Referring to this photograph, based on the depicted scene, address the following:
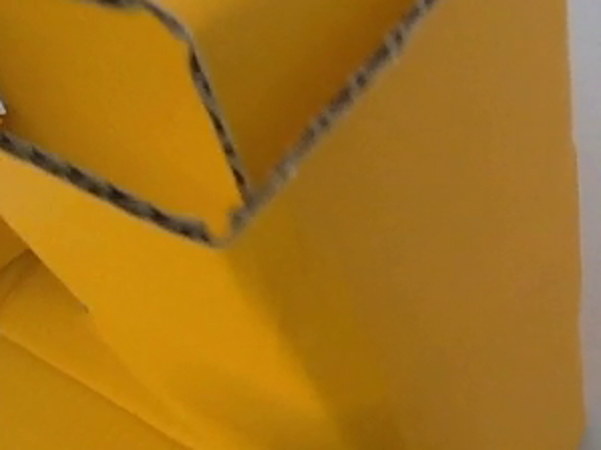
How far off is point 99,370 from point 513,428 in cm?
10.7

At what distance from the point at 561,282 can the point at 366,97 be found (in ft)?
0.190

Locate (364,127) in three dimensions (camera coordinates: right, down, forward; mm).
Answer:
(5, -7, 59)

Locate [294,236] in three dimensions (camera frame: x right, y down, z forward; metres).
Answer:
(0.000, 0.001, 0.057)

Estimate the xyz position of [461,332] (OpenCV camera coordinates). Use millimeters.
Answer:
(17, 12, 83)

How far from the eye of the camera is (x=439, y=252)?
0.074 meters

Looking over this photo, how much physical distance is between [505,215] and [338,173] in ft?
0.104

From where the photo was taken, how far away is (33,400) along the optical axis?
0.194 m

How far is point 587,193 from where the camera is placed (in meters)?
0.148

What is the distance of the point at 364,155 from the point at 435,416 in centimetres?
3.6

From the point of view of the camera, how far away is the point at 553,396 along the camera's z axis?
0.376 ft

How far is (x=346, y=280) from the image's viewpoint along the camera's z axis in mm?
64

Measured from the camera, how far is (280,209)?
5.5 cm

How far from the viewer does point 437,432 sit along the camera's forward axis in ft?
0.280

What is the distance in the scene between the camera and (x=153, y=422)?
0.175 meters

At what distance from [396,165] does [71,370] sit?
0.465ft

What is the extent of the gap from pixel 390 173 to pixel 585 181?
0.098 metres

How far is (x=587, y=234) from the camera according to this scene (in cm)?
14.5
